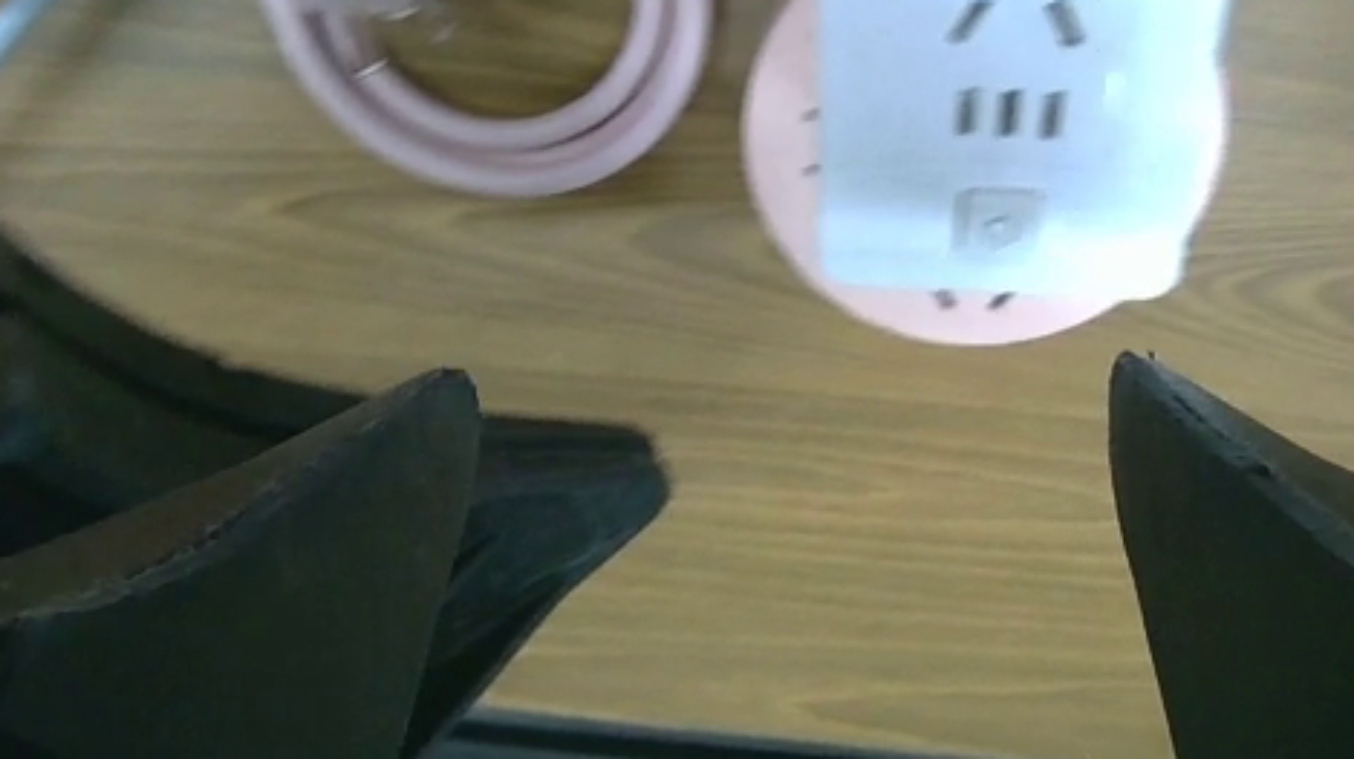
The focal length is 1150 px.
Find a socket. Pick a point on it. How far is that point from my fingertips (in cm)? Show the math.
Where the fingertips would meet: at (788, 389), depth: about 14.9 cm
Socket: at (1017, 10), depth: about 16.6 cm
Ahead = object depth - fingertip depth = 16.6 - 14.9 = 1.7 cm
Right of the fingertips: about 3.3 cm
Down from the fingertips: about -5.3 cm
Total distance = sqrt(ahead^2 + right^2 + down^2) = sqrt(1.7^2 + 3.3^2 + (-5.3)^2) = 6.5 cm
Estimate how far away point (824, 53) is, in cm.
17.1
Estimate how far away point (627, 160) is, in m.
0.26
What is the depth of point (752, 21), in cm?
26.1
